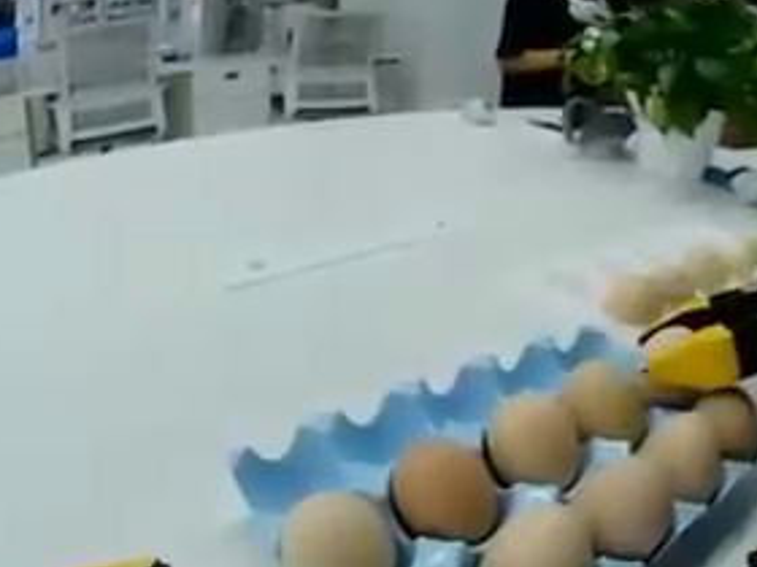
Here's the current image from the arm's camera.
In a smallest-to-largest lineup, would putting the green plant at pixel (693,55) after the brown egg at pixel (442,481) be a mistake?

no

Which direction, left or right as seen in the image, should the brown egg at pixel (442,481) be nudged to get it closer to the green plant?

right

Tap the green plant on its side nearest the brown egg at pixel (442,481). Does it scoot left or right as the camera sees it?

right

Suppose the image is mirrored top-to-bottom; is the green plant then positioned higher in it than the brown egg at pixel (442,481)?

no

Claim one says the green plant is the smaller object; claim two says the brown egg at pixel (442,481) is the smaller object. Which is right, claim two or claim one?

claim two

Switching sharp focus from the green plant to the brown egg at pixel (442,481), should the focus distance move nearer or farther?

nearer

